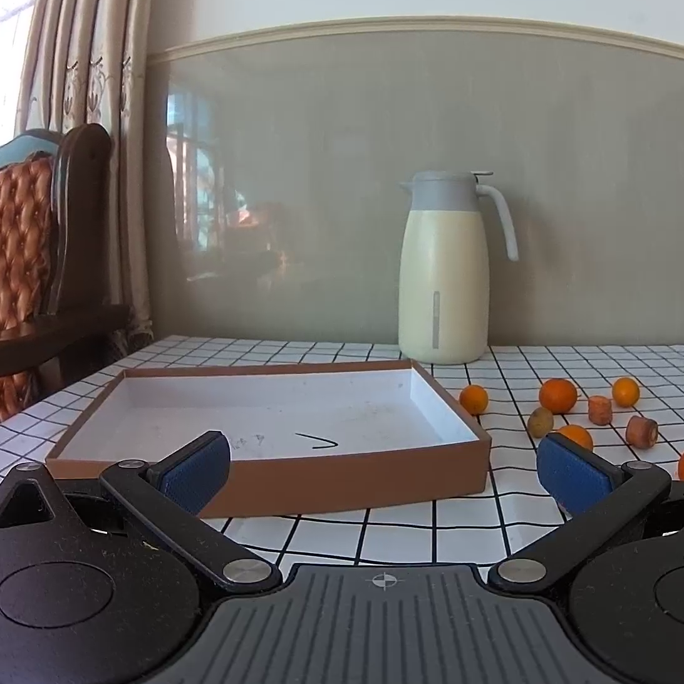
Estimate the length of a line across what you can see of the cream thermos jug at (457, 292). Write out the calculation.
Physical size ≈ 26.8 cm
Endpoints: (455, 363), (461, 173)
Size in the image = √((461 − 455)² + (363 − 173)²) = 190 px
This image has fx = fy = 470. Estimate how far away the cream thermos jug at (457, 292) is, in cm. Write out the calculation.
Distance from the camera = focal length × physical size / size in the image = 470 × 26.8 / 190 = 66.3 cm
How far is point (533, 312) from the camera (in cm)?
78.1
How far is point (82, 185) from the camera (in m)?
0.67
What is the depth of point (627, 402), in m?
0.48
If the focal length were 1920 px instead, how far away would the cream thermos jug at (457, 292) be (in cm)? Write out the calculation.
Distance from the camera = focal length × physical size / size in the image = 1920 × 26.8 / 190 = 270.8 cm
